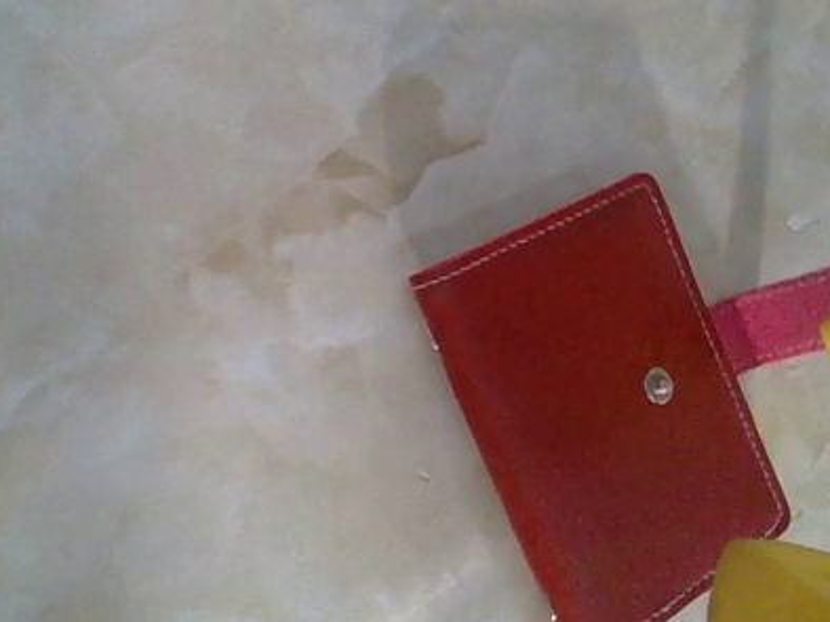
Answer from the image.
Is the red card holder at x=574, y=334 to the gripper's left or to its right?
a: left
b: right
b
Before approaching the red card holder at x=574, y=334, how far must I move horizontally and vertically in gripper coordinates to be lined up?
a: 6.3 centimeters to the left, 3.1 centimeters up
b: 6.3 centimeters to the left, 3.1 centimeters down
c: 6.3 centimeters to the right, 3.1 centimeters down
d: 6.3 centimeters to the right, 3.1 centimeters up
c
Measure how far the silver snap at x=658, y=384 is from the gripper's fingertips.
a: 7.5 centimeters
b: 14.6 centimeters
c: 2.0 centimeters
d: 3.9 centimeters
b
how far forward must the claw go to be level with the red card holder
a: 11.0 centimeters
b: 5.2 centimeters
a
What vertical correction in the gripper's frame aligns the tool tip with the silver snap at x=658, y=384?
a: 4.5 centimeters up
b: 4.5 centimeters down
b
